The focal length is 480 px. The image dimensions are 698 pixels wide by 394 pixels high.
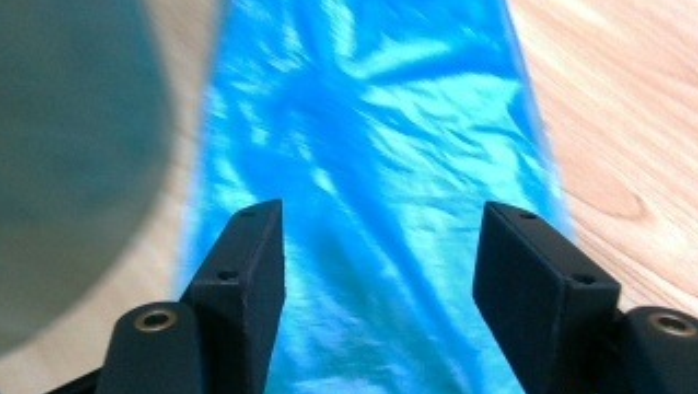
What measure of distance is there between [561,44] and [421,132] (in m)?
0.072

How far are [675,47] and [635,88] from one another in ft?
0.097

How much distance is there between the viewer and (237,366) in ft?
0.235

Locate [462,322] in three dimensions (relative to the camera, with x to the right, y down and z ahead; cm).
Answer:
(3.2, 3.6, 13.3)

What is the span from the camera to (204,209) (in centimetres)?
15.0

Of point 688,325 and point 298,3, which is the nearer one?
point 688,325

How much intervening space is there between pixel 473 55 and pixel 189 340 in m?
0.157

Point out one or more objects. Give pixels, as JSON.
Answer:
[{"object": "blue film", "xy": [375, 121]}]

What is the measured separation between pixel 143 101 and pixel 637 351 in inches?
6.51

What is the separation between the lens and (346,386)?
12.4cm

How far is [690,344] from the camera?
6.2cm

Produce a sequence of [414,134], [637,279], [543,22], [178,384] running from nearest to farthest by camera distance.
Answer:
1. [178,384]
2. [637,279]
3. [414,134]
4. [543,22]

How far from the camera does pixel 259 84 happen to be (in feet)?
0.573

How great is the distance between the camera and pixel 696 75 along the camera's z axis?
18.2 cm

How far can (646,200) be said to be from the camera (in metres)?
0.155

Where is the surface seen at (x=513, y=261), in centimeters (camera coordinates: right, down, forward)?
(3.0, 1.2, 8.8)

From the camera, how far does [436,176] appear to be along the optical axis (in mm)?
157

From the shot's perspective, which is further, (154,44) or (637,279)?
(154,44)
